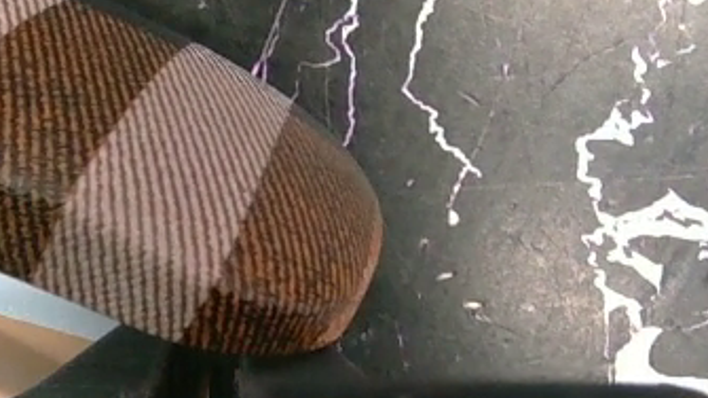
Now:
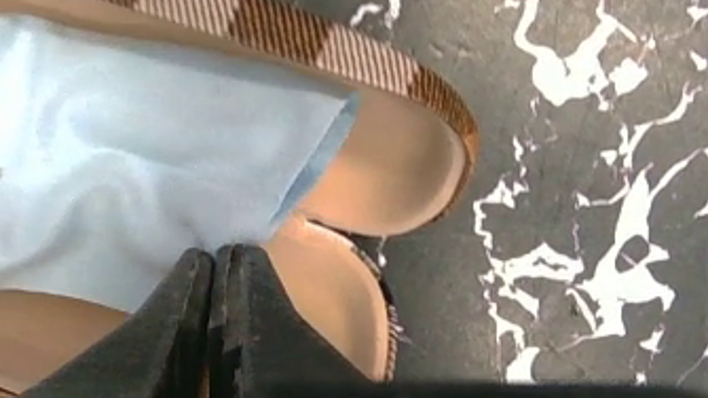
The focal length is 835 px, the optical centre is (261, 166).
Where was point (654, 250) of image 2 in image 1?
out of view
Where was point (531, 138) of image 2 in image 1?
[658, 51]
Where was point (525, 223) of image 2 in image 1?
[646, 165]
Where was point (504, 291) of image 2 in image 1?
[615, 254]
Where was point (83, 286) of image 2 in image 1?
hidden
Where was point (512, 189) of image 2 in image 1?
[630, 120]
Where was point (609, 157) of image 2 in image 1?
out of view
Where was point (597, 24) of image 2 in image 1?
out of view
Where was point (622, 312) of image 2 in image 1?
out of view
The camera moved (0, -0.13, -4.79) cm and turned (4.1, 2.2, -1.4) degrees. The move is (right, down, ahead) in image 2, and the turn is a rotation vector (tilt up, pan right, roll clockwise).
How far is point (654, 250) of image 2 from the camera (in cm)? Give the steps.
In image 1: out of view, so can't triangulate
Depth: about 19.4 cm
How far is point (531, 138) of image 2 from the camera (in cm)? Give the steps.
In image 1: (658, 51)
Lens distortion: small
Corrected for the turn = (658, 51) rotated by (-4.1, -2.2, 1.4) degrees = (619, 122)
Disparity in x = 619 - 531 = 88 px
Pixels from centre = 619 - 261 = 358 px
Depth = (focal length * move right - pixels from centre * move ahead) / disparity = (835 * 0 - 358 * (-4.79)) / 88 = (0 - (-1714.82)) / 88 = 1714.82 / 88 = 19.5 cm
